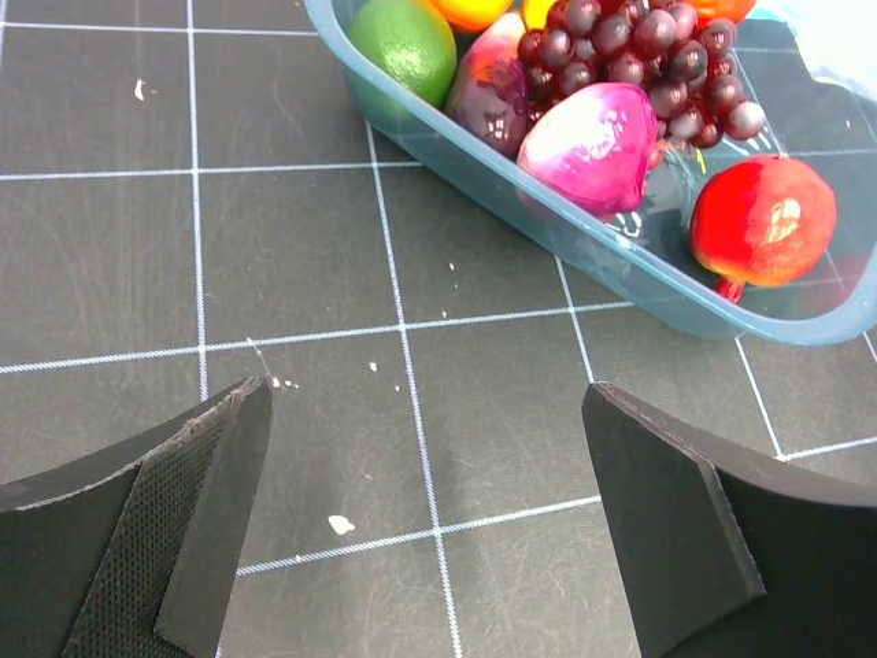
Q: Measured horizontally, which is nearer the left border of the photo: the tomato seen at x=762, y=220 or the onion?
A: The onion.
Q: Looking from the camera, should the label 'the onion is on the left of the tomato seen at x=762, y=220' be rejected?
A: No.
